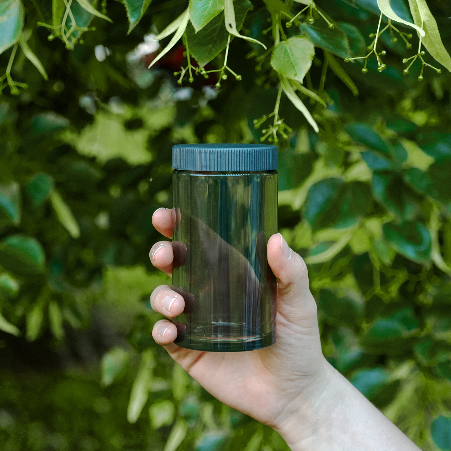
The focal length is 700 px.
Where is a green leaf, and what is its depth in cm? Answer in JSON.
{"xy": [141, 386], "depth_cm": 63.1}
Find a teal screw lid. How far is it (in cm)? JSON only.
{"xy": [224, 157], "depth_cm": 45.2}
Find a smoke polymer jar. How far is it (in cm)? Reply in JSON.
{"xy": [224, 245], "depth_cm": 47.3}
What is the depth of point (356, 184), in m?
0.511
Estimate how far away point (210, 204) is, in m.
0.475
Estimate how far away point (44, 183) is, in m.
0.548
